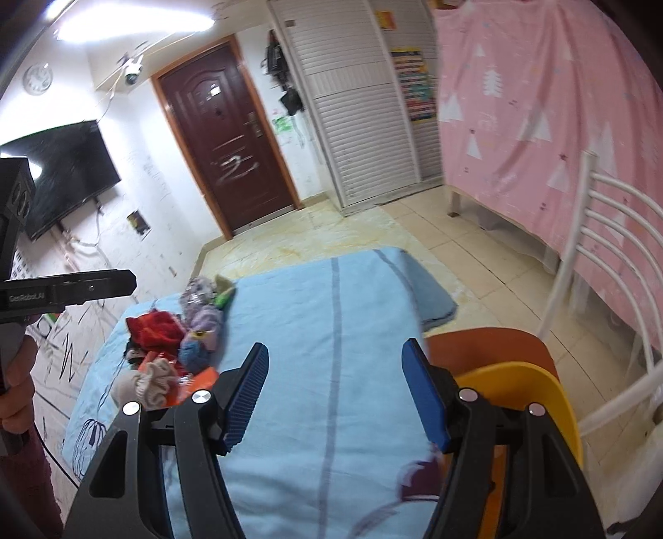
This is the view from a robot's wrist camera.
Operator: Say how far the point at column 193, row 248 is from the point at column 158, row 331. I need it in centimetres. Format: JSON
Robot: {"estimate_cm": 237}
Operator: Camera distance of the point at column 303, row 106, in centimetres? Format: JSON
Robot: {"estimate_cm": 154}
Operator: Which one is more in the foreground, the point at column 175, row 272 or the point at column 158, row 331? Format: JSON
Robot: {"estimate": "point at column 158, row 331"}
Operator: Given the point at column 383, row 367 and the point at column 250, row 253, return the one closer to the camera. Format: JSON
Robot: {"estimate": "point at column 383, row 367"}
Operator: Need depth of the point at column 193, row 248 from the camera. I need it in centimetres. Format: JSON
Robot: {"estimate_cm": 227}
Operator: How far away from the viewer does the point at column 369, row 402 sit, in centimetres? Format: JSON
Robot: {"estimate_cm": 18}
